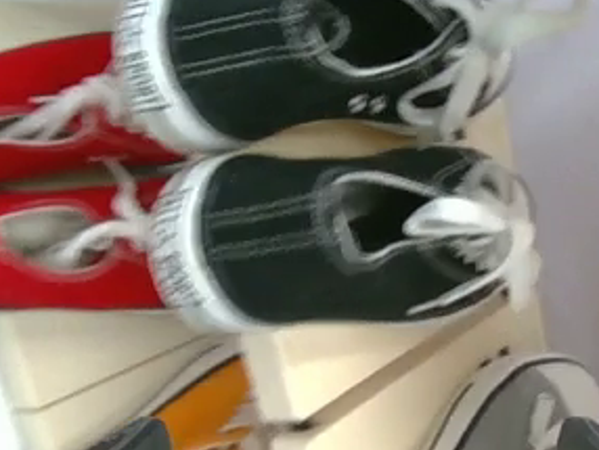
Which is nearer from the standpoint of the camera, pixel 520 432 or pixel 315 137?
pixel 315 137

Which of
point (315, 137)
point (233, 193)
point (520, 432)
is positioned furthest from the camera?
point (520, 432)

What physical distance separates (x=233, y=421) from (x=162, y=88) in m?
0.289

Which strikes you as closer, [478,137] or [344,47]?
[344,47]

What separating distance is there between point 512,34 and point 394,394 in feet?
0.596

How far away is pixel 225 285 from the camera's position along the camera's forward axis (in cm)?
27.5

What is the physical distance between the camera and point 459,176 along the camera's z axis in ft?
1.135

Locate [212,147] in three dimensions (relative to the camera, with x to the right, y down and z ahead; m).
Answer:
(-0.030, -0.026, 0.298)

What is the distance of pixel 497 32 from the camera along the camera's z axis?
0.308 m

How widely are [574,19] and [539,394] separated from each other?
0.704 feet

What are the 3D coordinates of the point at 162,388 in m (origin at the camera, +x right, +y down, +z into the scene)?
(-0.090, 0.108, 0.544)

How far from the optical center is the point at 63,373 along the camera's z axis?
496 mm

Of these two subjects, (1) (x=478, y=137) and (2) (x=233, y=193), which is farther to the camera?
(1) (x=478, y=137)

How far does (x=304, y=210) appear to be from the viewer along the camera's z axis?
0.859 feet

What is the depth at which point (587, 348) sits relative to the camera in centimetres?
58.2

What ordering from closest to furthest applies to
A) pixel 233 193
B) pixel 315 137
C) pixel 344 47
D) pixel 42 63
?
pixel 233 193, pixel 344 47, pixel 315 137, pixel 42 63

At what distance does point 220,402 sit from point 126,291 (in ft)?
0.326

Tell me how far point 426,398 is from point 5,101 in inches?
10.27

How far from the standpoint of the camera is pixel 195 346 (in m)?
0.570

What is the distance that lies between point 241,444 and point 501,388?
0.531ft

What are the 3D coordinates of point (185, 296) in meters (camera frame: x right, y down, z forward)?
(-0.038, 0.025, 0.282)

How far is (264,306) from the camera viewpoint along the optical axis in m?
0.282

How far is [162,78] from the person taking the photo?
0.276m
